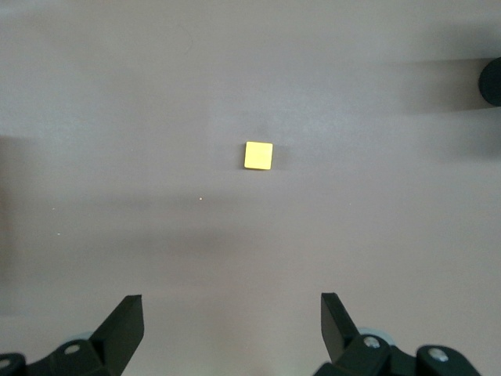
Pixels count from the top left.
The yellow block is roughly 5.0 cm across.
